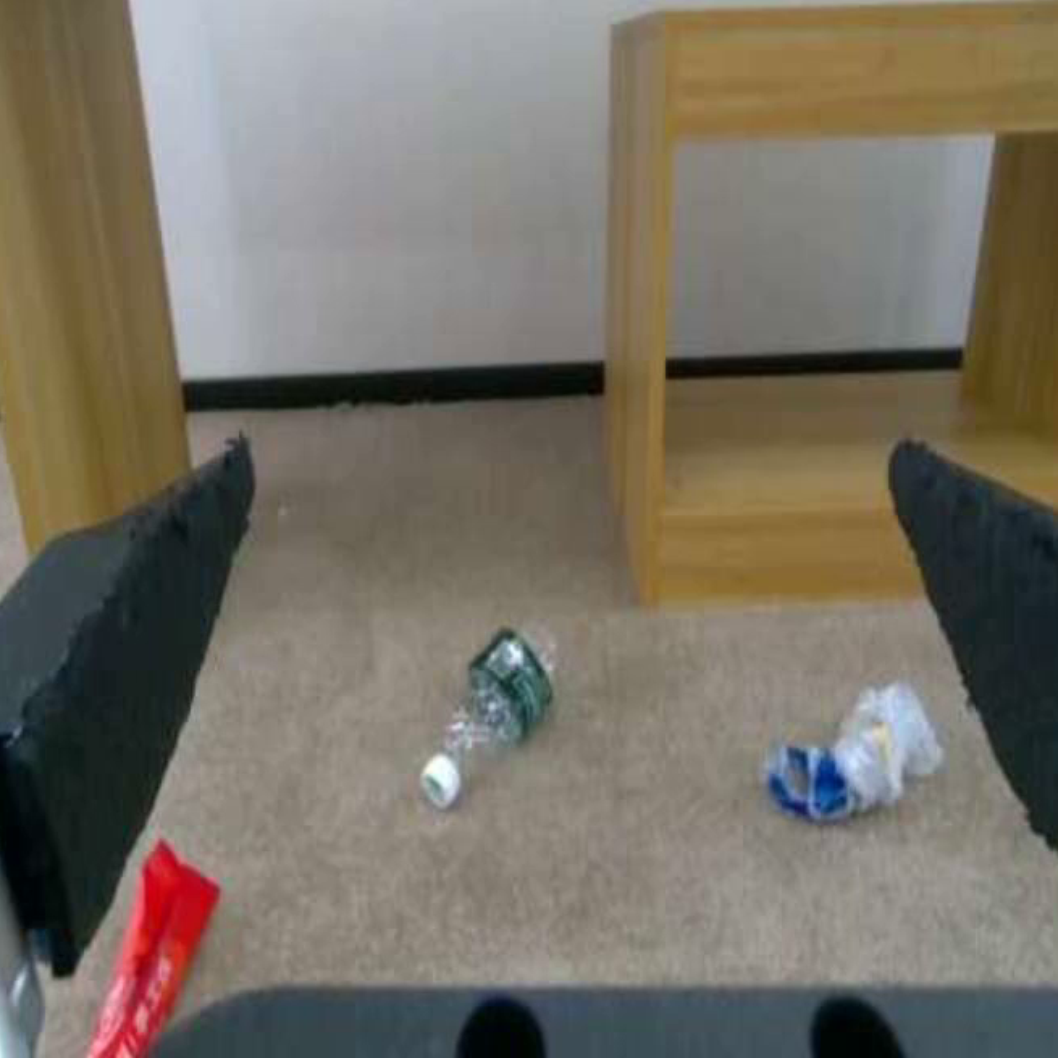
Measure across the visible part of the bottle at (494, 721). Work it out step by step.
Real size ≈ 6.8 cm
Opposite edges: (459, 706), (527, 736)
Size in pixels = sqrt((527 - 459)^2 + (736 - 706)^2) = 74 px
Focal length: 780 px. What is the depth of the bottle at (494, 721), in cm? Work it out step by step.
Depth = focal length * real size / size in pixels = 780 * 6.8 / 74 = 71.7 cm
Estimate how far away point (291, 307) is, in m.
1.384
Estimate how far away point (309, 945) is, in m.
0.562
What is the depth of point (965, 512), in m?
0.099
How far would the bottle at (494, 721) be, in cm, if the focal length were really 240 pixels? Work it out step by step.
Depth = focal length * real size / size in pixels = 240 * 6.8 / 74 = 22.1 cm
